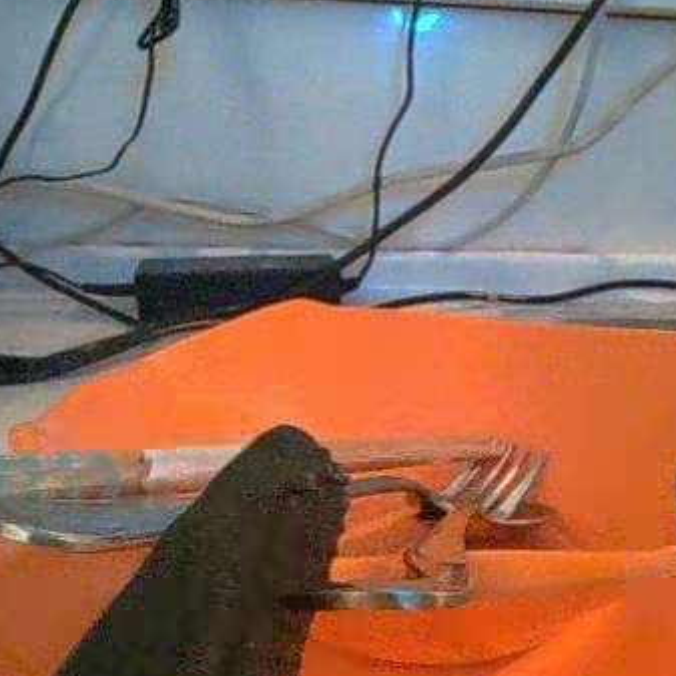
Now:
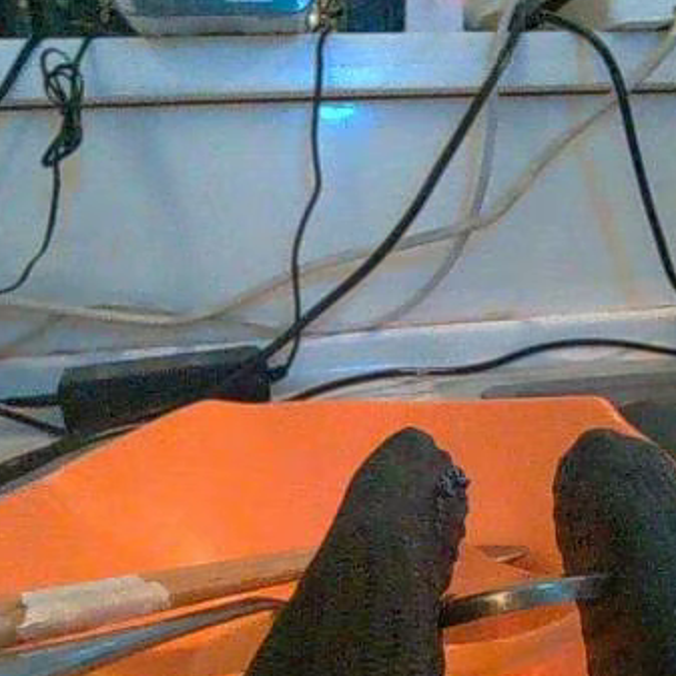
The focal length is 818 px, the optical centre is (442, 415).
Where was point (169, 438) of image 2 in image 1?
[264, 331]
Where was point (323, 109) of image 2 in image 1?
[422, 14]
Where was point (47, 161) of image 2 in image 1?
[142, 43]
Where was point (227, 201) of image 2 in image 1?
[315, 103]
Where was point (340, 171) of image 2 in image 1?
[431, 82]
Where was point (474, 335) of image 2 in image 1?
[549, 266]
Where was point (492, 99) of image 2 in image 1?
[599, 18]
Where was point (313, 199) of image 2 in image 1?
[403, 109]
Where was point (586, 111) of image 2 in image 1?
out of view
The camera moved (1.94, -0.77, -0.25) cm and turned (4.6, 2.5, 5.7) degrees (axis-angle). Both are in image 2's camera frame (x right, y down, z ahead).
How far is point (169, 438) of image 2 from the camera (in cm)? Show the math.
In image 1: (264, 331)
Lens distortion: small
Corrected for the turn = (264, 331) rotated by (-4.6, -2.5, -5.7) degrees = (223, 416)
Parallax in x = 223 - 169 = 54 px
Pixels from centre = 223 - 442 = -219 px
Depth = (focal length * move right - pixels from centre * move ahead) / parallax = (818 * 1.94 - (-219) * (-0.25)) / 54 = (1586.92 - 54.75) / 54 = 1532.17 / 54 = 28.4 cm
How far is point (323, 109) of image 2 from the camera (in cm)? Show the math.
In image 1: (422, 14)
Lens distortion: small
Corrected for the turn = (422, 14) rotated by (-4.6, -2.5, -5.7) degrees = (352, 97)
Parallax in x = 352 - 323 = 29 px
Pixels from centre = 352 - 442 = -90 px
Depth = (focal length * move right - pixels from centre * move ahead) / parallax = (818 * 1.94 - (-90) * (-0.25)) / 29 = (1586.92 - 22.5) / 29 = 1564.42 / 29 = 53.9 cm
